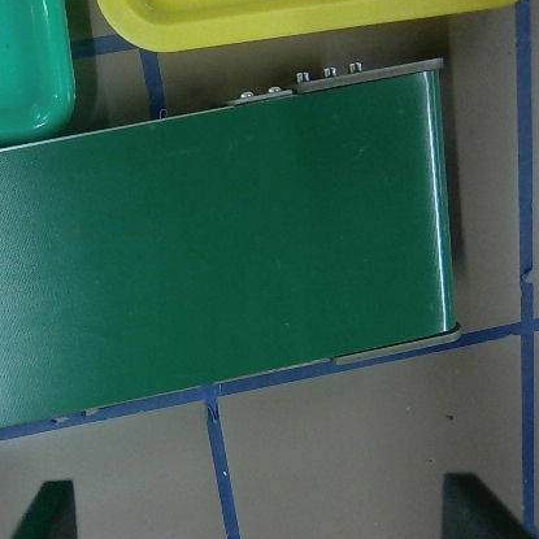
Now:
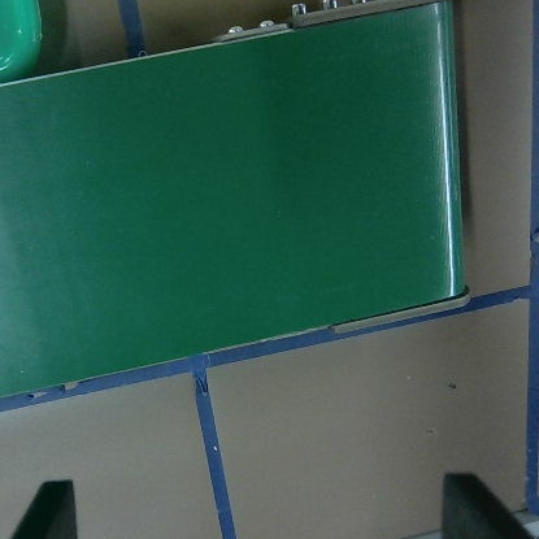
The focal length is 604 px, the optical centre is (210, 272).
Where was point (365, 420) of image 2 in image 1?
[367, 448]
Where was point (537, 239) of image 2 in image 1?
[526, 279]
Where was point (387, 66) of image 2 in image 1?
[381, 127]
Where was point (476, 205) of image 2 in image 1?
[468, 248]
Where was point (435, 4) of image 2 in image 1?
[423, 73]
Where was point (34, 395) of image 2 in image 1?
[57, 420]
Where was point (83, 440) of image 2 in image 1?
[102, 464]
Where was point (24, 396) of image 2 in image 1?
[47, 422]
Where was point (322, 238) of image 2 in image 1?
[324, 278]
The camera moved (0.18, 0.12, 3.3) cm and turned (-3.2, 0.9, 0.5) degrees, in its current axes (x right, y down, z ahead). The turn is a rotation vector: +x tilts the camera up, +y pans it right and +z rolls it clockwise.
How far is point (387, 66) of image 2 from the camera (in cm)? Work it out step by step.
Same point in image 1: (381, 127)
Lens distortion: small
Corrected for the turn = (381, 127) rotated by (3.2, -0.9, -0.5) degrees = (372, 90)
Parallax in y = 90 − 66 = 24 px
Pixels from centre = 90 − 272 = -182 px
Depth = (focal length × move down − pixels from centre × move ahead) ÷ parallax = (604 × 0.12 − (-182) × 3.3) ÷ 24 = (72.48 − (-600.6)) ÷ 24 = 673.08 ÷ 24 = 28.0 cm
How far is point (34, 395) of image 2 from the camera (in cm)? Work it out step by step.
Same point in image 1: (57, 420)
Lens distortion: small
Corrected for the turn = (57, 420) rotated by (3.2, -0.9, -0.5) degrees = (50, 387)
Parallax in x = 50 − 34 = 16 px
Pixels from centre = 50 − 210 = -160 px
Depth = (focal length × move right − pixels from centre × move ahead) ÷ parallax = (604 × 0.18 − (-160) × 3.3) ÷ 16 = (108.72 − (-528)) ÷ 16 = 636.72 ÷ 16 = 39.8 cm
